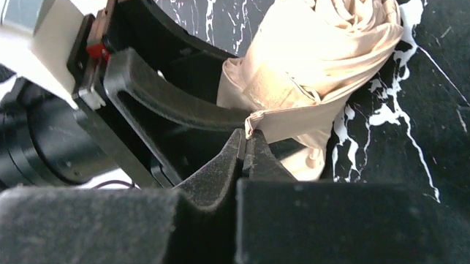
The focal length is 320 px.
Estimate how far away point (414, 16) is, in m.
0.144
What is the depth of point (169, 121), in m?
0.139
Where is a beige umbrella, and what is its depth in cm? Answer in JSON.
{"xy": [330, 29], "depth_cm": 12.6}
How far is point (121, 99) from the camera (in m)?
0.117
